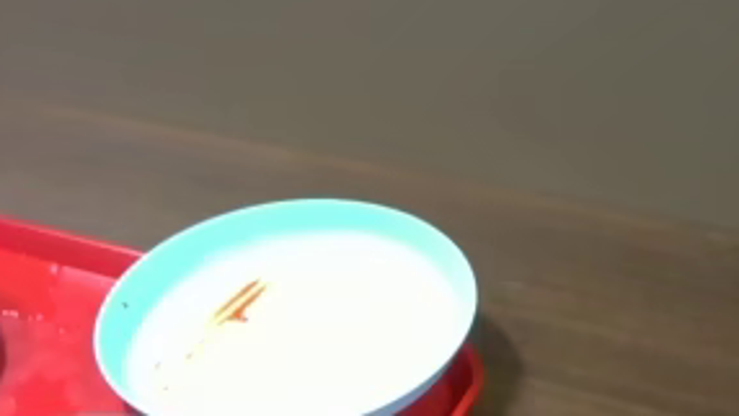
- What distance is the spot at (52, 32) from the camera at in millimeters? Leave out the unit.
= 792
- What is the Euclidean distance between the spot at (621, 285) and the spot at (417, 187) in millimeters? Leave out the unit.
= 198
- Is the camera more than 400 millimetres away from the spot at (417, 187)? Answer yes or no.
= yes
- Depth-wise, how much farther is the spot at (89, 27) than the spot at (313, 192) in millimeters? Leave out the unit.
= 124
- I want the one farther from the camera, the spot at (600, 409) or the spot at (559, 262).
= spot at (559, 262)
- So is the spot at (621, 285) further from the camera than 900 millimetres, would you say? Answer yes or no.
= no
